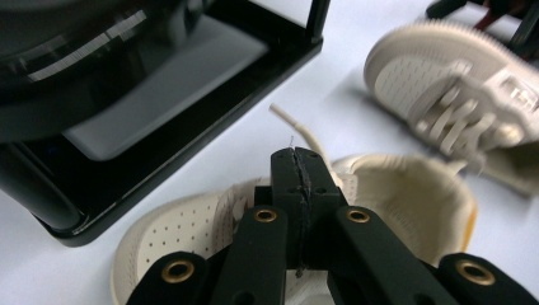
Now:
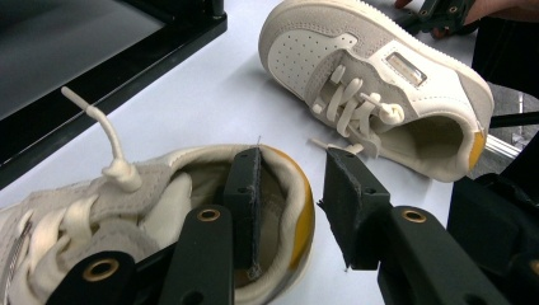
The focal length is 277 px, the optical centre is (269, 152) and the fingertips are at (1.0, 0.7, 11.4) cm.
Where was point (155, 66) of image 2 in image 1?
[270, 82]
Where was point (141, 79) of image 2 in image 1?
[260, 93]
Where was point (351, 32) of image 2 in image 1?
[465, 60]
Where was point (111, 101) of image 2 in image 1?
[239, 111]
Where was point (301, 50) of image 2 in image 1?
[412, 74]
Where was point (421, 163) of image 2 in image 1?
[523, 182]
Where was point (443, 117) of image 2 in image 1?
out of view
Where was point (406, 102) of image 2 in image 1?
[521, 125]
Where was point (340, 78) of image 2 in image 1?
[451, 100]
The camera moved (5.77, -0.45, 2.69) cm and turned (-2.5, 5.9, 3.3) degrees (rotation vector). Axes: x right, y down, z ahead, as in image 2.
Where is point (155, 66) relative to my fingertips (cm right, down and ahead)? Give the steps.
Same point in image 1: (270, 82)
Lens distortion: small
Corrected for the turn = (270, 82) rotated by (2.5, -5.9, -3.3) degrees = (237, 69)
Disparity in x = 237 - 155 = 82 px
Pixels from centre = 237 - 269 = -32 px
Depth = (focal length * move right - pixels from centre * move ahead) / disparity = (277 * 5.77 - (-32) * 2.69) / 82 = (1598.29 - (-86.08)) / 82 = 1684.37 / 82 = 20.5 cm
Right of the camera = (x - centre x) * depth / focal length = (155 - 269) * 20.5 / 277 = -8.4 cm
Down from the camera = (y - centre y) * depth / focal length = (66 - 152) * 20.5 / 277 = -6.4 cm
Offset = (right, down, depth) - fingertips = (-8.4, -6.4, 20.5) - (1.0, 0.7, 11.4) = (-9.4, -7.1, 9.1) cm
Between the fingers? no
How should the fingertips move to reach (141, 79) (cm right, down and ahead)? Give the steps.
Same point in image 1: (260, 93)
Lens distortion: small
Corrected for the turn = (260, 93) rotated by (2.5, -5.9, -3.3) degrees = (227, 81)
Disparity in x = 227 - 141 = 86 px
Pixels from centre = 227 - 269 = -42 px
Depth = (focal length * move right - pixels from centre * move ahead) / disparity = (277 * 5.77 - (-42) * 2.69) / 86 = (1598.29 - (-112.98)) / 86 = 1711.27 / 86 = 19.9 cm
Right of the camera = (x - centre x) * depth / focal length = (141 - 269) * 19.9 / 277 = -9.2 cm
Down from the camera = (y - centre y) * depth / focal length = (79 - 152) * 19.9 / 277 = -5.2 cm
Offset = (right, down, depth) - fingertips = (-9.2, -5.2, 19.9) - (1.0, 0.7, 11.4) = (-10.2, -5.9, 8.5) cm
Between the fingers? no
